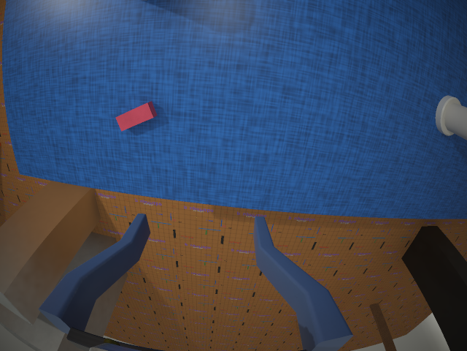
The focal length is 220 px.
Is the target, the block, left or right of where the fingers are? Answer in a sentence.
That's left.
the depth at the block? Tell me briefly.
About 33.9 centimeters.
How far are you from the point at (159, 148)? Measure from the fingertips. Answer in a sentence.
I'd put it at 29.8 centimeters.
